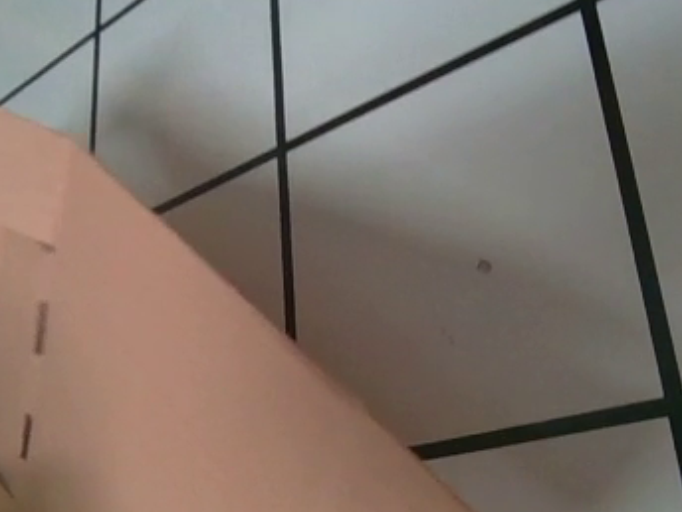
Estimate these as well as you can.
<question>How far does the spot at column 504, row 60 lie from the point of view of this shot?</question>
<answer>Approx. 20.3cm</answer>
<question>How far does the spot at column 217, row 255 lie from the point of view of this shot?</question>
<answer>Approx. 25.3cm</answer>
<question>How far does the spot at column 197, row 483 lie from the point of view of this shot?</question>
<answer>Approx. 21.3cm</answer>
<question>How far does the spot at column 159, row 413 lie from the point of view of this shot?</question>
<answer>Approx. 22.5cm</answer>
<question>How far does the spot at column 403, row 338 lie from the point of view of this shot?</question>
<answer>Approx. 19.9cm</answer>
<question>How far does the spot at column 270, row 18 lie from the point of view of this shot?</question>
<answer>Approx. 26.8cm</answer>
